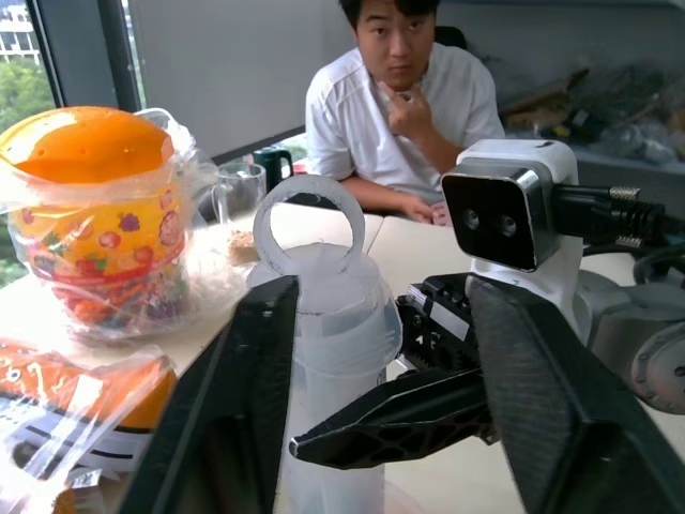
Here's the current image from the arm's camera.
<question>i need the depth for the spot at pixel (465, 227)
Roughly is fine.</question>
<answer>7 inches</answer>
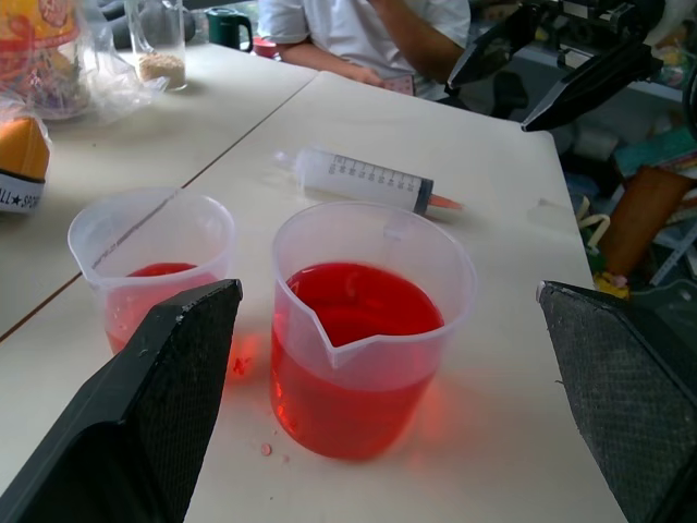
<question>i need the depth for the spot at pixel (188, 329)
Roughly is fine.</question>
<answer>3 inches</answer>
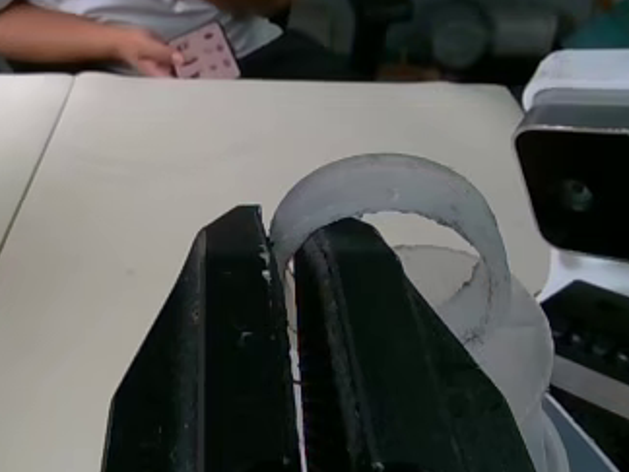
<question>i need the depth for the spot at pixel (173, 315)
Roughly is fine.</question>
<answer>3 inches</answer>
